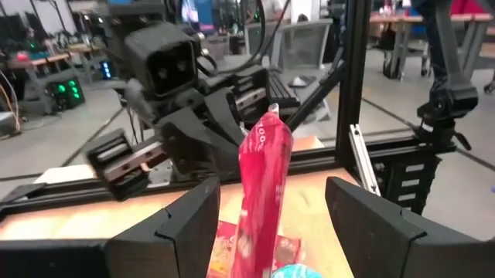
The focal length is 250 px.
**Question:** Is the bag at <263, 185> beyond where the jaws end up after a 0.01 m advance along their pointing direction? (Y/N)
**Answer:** Y.

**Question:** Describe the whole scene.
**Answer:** Two dark gripper fingers reach over a light tabletop, with a shiny upright packet between them and other colourful items lying beneath it. Black robotic equipment and a dark metal frame stand behind the table. Further back is a workspace with desks, chairs and electronics.

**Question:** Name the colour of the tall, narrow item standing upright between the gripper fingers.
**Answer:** It is a bright pinkish red.

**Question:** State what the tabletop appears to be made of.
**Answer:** It appears to be made of light-coloured wood or a wood-look laminate.

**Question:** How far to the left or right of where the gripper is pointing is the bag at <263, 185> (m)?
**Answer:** 0.003 m to the left.

